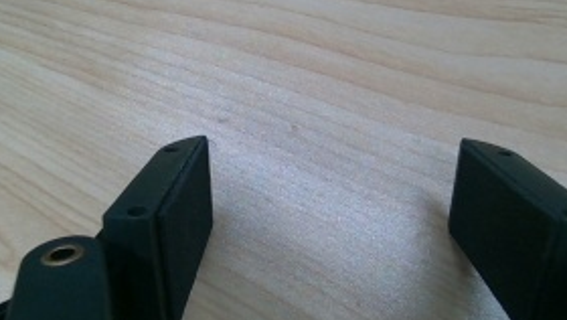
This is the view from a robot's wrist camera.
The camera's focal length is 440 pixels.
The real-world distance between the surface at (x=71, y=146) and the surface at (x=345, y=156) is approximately 7.3 cm.
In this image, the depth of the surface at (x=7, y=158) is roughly 11.8 cm.
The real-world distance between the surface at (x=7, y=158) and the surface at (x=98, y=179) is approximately 2.6 cm.
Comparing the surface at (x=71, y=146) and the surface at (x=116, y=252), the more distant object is the surface at (x=71, y=146).
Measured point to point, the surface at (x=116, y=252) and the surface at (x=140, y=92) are 7.2 cm apart.
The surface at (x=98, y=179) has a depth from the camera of 11.5 cm.
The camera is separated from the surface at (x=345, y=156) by 11.7 cm.
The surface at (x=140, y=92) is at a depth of 12.8 cm.
